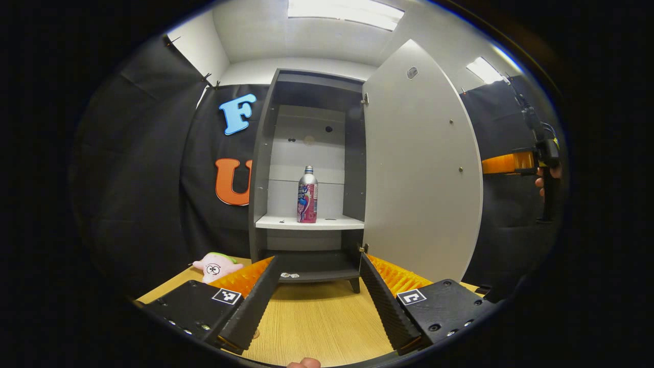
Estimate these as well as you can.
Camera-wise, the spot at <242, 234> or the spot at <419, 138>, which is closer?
The spot at <419, 138> is closer.
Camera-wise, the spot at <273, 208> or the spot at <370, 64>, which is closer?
The spot at <273, 208> is closer.
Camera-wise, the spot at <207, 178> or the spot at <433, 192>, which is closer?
The spot at <433, 192> is closer.
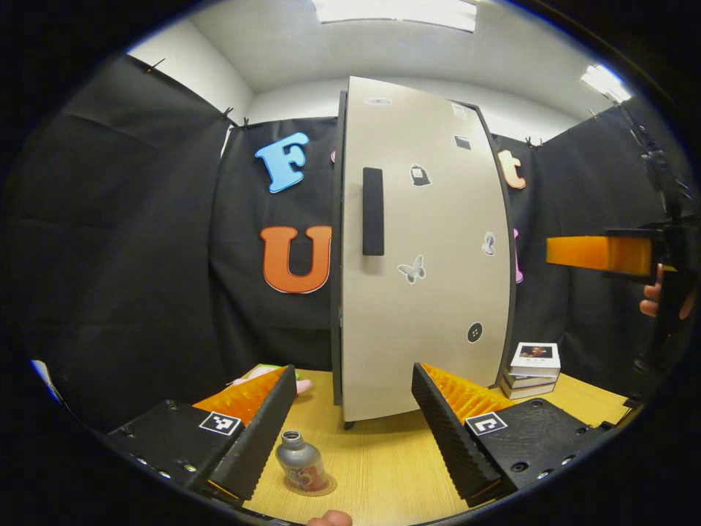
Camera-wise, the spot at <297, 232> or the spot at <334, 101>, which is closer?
The spot at <297, 232> is closer.
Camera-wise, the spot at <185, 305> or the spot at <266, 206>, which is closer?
The spot at <185, 305> is closer.
